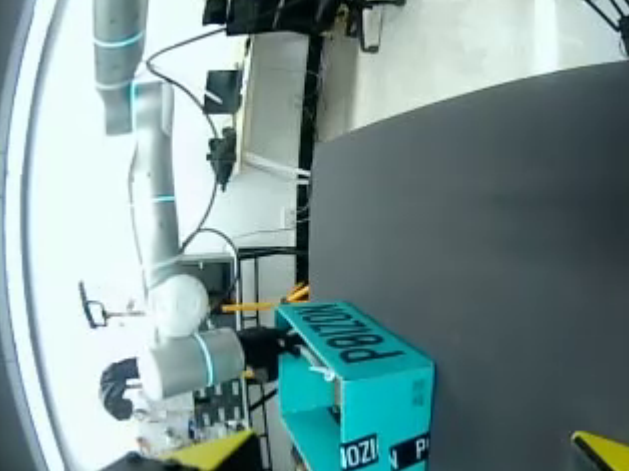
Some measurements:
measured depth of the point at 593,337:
1.1 feet
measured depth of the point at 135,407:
10.5 feet
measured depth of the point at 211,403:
9.8 feet
